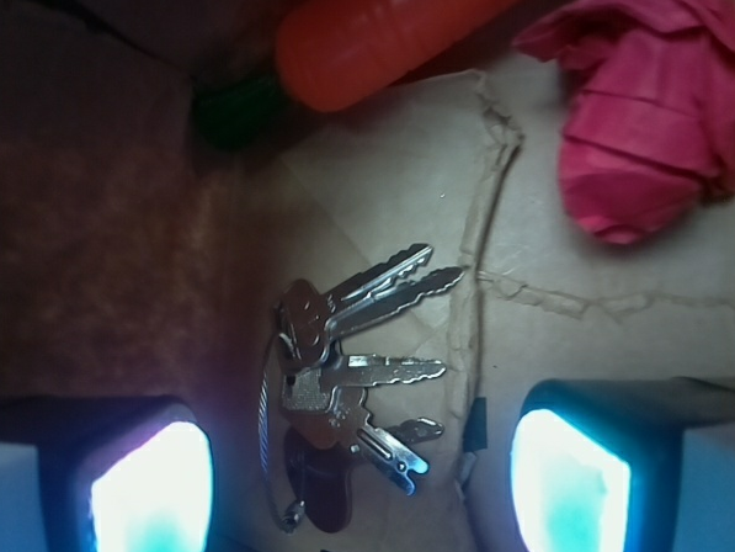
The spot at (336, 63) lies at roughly 10.6 cm from the camera.
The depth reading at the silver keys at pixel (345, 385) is 12.2 cm.
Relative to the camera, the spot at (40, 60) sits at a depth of 8.1 cm.
